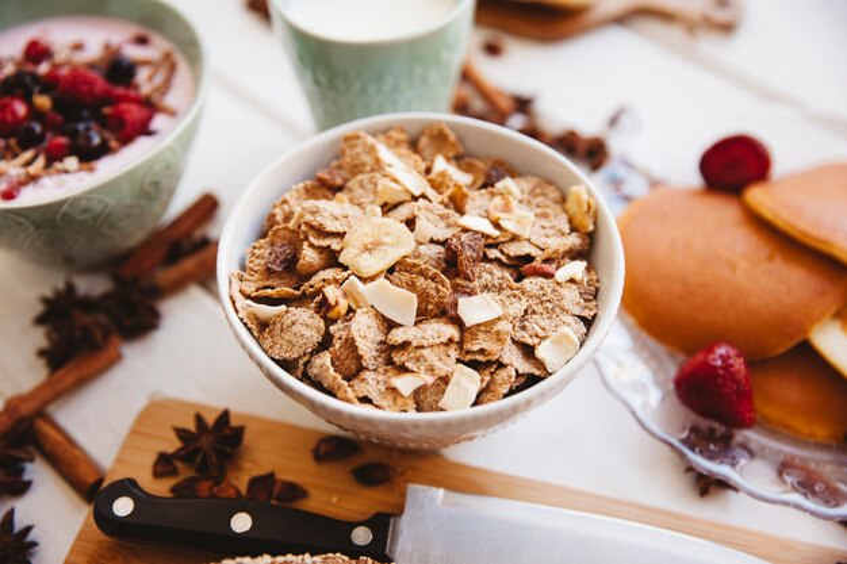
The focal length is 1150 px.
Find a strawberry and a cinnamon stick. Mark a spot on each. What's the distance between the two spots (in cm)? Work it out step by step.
Strawberry: pixel (717, 386), depth ≈ 40.7 cm
Cinnamon stick: pixel (167, 238), depth ≈ 48.9 cm
Offset across the image ≈ 22.1 cm
Depth offset = 48.9 - 40.7 = 8.2 cm
Total distance = √(offset across the image² + depth offset²) = √(22.1² + 8.2²) = 23.6 cm
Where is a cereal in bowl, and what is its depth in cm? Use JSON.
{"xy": [420, 275], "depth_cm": 37.7}
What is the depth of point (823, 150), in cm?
49.4
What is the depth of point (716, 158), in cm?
47.1
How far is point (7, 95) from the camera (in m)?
0.453
